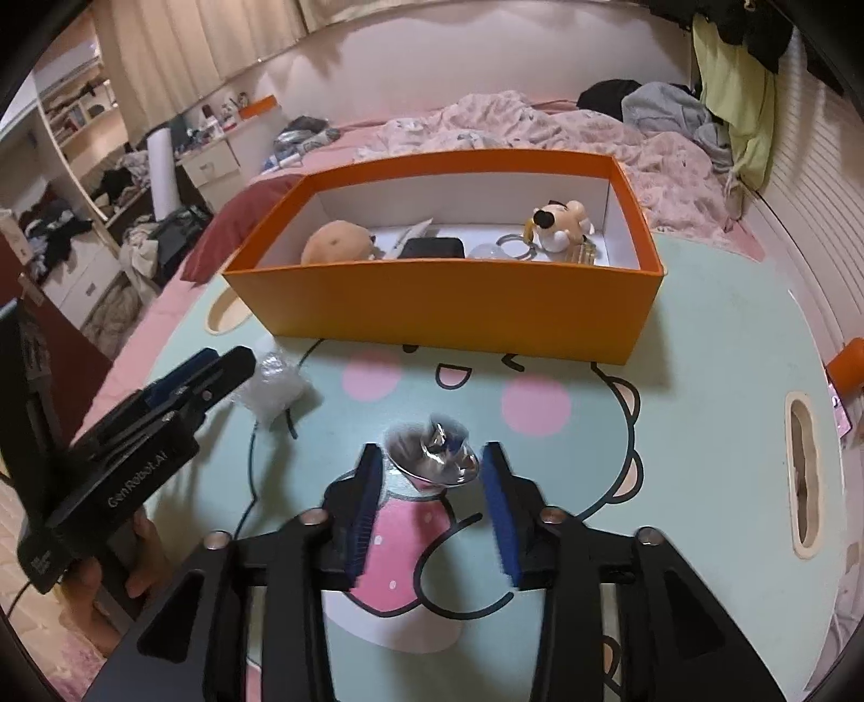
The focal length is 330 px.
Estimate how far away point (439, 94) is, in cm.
105.7
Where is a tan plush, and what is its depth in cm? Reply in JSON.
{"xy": [340, 240], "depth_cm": 22.4}
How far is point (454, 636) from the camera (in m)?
0.106
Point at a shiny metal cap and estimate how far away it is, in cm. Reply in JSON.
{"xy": [433, 454], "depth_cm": 11.6}
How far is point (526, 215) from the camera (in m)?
0.227
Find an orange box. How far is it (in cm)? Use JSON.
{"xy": [532, 308], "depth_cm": 14.3}
